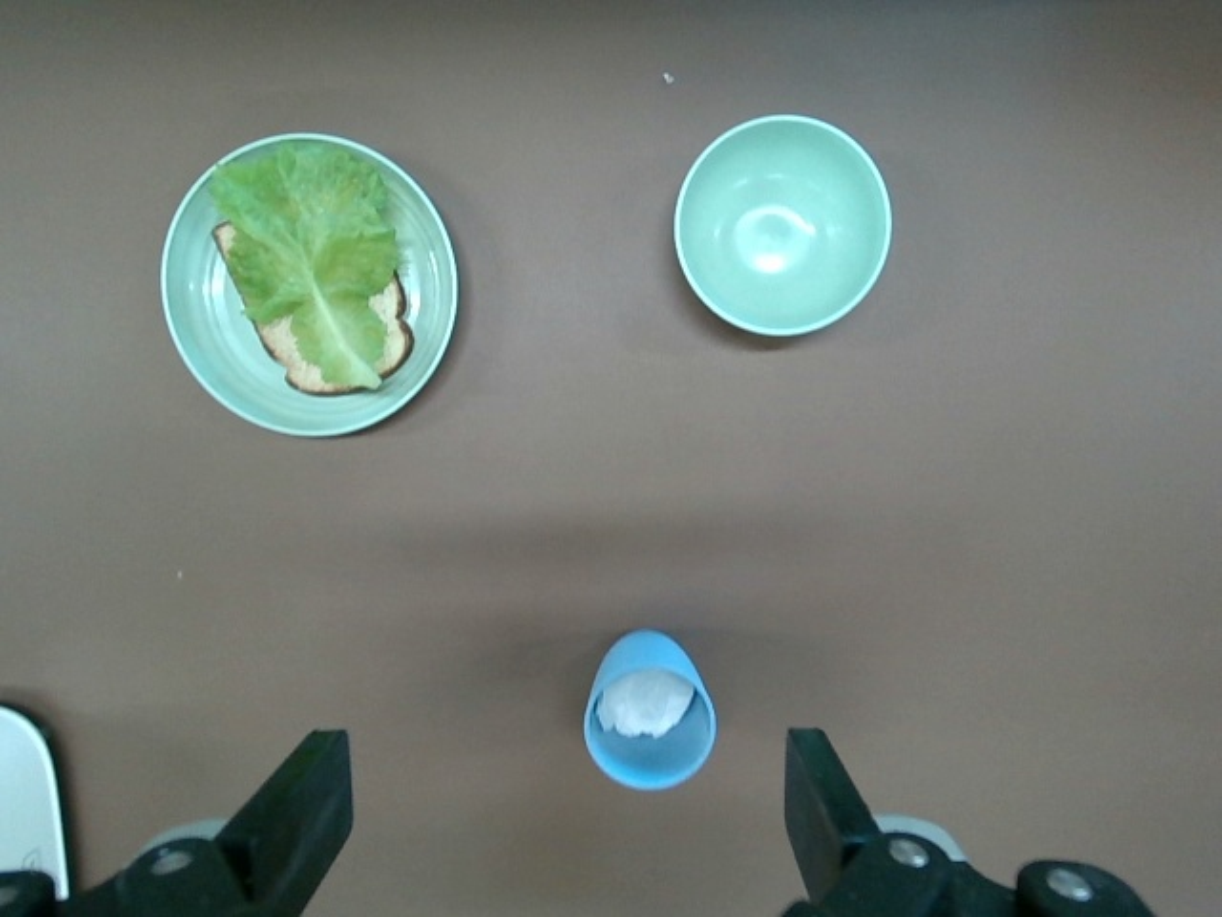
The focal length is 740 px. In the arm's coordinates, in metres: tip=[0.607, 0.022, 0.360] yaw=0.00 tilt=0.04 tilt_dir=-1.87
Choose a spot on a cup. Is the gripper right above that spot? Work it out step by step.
Cup: at (642, 763)
Where the gripper would land: (608, 491)
Gap right in the image ≈ 0.020 m
Gap up in the image ≈ -0.165 m
Image right, in the arm's axes = (cos(yaw), sin(yaw)) = (cos(0.00), sin(0.00)) = (1.000, 0.000)
Image up, in the arm's axes = (-sin(yaw), cos(yaw)) = (0.000, 1.000)
Move = gap right · image right + gap up · image up = 0.020 · (1.000, 0.000) + (-0.165) · (0.000, 1.000) = (0.020, -0.165) m
Target = tip + move = (0.607, 0.022) + (0.020, -0.165) = (0.627, -0.143) m
Length of the move = √(0.020² + (-0.165)²) = 0.166 m
Lined up (within 0.02 m)? 0.166 ≥ 0.02, so no
